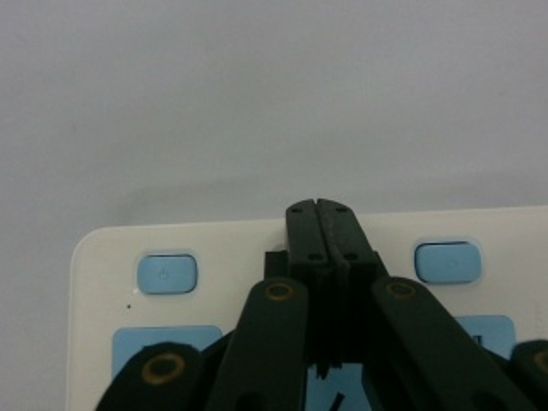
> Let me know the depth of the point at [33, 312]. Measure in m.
0.152 m
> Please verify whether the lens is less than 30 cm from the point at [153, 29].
Yes
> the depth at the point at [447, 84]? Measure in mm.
151 mm
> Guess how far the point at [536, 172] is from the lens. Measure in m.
0.143 m
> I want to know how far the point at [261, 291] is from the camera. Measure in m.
0.071 m
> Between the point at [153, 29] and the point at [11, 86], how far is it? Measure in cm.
6.8 cm
